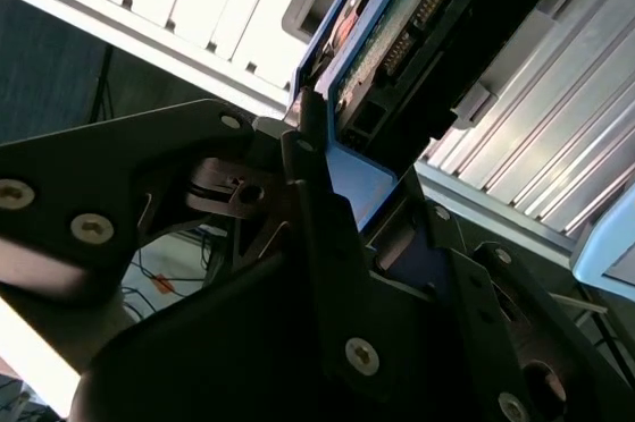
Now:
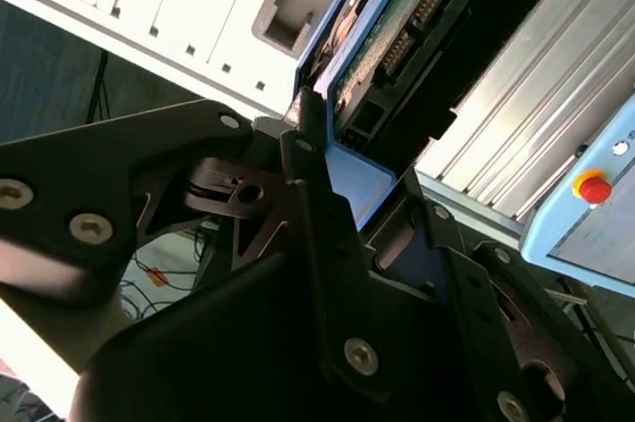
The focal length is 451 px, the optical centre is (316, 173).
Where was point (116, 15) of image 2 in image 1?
[127, 6]
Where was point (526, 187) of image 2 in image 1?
[580, 199]
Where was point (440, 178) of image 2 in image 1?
[485, 190]
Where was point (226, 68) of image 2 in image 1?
[251, 67]
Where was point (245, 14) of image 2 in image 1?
[274, 7]
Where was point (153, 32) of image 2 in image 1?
[170, 26]
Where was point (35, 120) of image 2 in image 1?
[36, 121]
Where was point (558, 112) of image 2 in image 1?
[621, 117]
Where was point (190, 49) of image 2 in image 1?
[210, 46]
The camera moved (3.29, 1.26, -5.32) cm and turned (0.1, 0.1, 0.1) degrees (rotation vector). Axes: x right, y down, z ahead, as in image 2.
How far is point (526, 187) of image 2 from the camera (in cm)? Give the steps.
Match in image 1: (580, 199)
Lens distortion: small
Without the rotation = (580, 199) rotated by (-0.1, -0.1, -0.1) degrees = (579, 199)
Shift in x = 579 - 526 = 53 px
Pixels from centre = 579 - 316 = 263 px
Depth = (focal length * move right - pixels from centre * move ahead) / shift = (451 * 3.29 - 263 * (-5.32)) / 53 = (1483.79 - (-1399.16)) / 53 = 2882.95 / 53 = 54.4 cm
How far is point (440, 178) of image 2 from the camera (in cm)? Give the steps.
Match in image 1: (485, 190)
Lens distortion: small
Without the rotation = (485, 190) rotated by (-0.1, -0.1, -0.1) degrees = (484, 190)
Shift in x = 484 - 440 = 44 px
Pixels from centre = 484 - 316 = 168 px
Depth = (focal length * move right - pixels from centre * move ahead) / shift = (451 * 3.29 - 168 * (-5.32)) / 44 = (1483.79 - (-893.76)) / 44 = 2377.55 / 44 = 54.0 cm
